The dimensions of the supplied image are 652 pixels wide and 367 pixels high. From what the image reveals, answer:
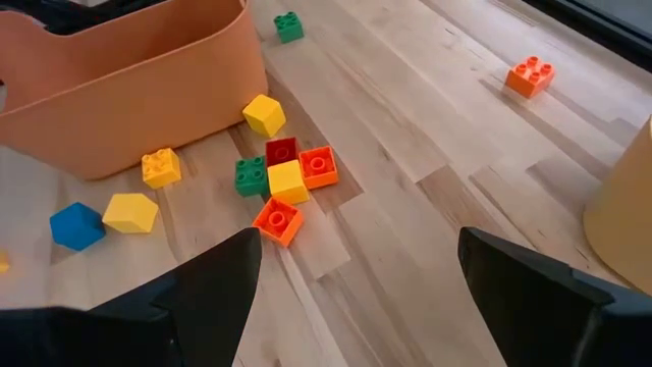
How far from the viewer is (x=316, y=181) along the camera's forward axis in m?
0.311

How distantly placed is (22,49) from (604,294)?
0.522 metres

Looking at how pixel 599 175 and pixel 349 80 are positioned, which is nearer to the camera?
pixel 599 175

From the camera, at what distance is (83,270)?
313mm

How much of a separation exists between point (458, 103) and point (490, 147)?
6.3 centimetres

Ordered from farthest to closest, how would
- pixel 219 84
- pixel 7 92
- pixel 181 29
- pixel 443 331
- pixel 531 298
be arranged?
pixel 181 29 → pixel 7 92 → pixel 219 84 → pixel 443 331 → pixel 531 298

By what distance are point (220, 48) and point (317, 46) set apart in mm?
181

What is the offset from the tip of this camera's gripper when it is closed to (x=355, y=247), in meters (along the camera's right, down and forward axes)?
(0.009, 0.037, 0.180)

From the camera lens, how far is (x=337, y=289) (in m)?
0.272

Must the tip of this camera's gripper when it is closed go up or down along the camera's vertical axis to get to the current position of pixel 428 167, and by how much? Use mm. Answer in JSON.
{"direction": "up", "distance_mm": 34}

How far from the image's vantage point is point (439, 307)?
0.255m

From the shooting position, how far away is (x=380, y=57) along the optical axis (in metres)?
0.406

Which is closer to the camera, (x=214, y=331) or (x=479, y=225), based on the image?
(x=214, y=331)

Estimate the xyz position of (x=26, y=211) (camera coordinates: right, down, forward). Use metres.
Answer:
(-0.337, 0.031, 0.360)

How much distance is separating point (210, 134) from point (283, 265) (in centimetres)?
17.7

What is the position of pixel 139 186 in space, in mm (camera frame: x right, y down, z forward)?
(-210, 2, 357)

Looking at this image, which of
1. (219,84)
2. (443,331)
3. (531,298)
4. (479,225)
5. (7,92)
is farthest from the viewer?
(7,92)

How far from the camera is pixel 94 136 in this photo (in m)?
0.304

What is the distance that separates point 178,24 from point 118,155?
189 mm

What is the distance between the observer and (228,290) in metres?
0.081

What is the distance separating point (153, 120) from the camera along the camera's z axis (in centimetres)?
31.7

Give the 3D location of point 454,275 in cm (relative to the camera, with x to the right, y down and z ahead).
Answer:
(9.9, 7.4, 26.5)

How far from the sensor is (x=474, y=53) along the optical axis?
1.270 feet

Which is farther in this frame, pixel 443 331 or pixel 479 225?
pixel 479 225

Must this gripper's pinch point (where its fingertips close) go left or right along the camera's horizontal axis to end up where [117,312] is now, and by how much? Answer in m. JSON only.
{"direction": "left", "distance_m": 0.047}

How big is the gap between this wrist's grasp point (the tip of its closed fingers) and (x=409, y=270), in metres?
0.179

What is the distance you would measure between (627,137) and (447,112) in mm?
162
